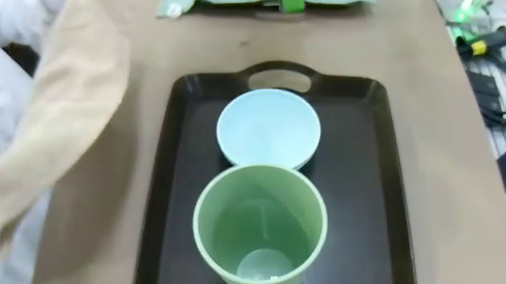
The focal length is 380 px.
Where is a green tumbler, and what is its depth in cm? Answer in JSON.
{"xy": [260, 232], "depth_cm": 35.4}
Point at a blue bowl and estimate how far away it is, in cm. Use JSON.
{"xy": [269, 126], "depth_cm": 40.8}
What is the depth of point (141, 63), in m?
0.531
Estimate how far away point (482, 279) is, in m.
0.387
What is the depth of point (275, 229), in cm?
34.7
